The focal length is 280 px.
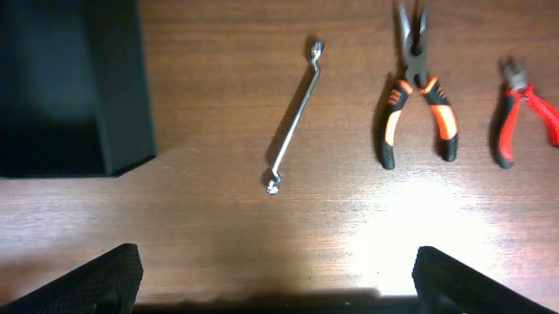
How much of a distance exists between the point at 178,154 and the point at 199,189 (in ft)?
0.152

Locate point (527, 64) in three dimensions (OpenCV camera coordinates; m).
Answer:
(0.256, -0.093, 0.287)

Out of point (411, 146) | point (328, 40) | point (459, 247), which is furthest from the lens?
point (459, 247)

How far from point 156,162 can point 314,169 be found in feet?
0.586

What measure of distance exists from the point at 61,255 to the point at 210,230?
19.3 centimetres

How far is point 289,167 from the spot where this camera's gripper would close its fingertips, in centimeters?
22.3

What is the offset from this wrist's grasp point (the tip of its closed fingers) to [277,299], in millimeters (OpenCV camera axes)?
(1, 146, 260)

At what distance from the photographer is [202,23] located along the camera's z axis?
0.939 ft

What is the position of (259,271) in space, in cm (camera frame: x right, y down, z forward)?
(-2.1, 14.2, 34.7)

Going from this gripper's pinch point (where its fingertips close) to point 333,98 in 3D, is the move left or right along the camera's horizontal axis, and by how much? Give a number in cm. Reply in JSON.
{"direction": "right", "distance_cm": 5.9}

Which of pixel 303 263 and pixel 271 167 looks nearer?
pixel 271 167

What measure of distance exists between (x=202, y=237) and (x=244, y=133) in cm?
13.7

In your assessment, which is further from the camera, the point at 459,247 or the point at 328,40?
the point at 459,247

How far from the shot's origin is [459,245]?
33.2cm

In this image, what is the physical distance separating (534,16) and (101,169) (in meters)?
0.461

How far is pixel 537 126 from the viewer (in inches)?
11.81

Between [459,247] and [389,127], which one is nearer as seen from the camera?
[389,127]

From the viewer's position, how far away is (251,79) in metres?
0.297

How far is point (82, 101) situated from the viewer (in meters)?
0.304

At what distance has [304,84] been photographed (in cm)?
29.7

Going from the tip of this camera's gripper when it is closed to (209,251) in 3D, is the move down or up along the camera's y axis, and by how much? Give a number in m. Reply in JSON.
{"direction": "down", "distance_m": 0.081}

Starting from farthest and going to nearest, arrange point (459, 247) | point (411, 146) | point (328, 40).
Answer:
point (459, 247) > point (411, 146) > point (328, 40)

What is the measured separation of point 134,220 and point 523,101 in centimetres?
45.1

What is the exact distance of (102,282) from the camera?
75mm

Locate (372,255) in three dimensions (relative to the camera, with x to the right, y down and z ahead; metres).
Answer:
(0.115, 0.120, 0.339)

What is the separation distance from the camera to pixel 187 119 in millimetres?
308

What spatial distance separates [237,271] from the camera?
1.140 feet
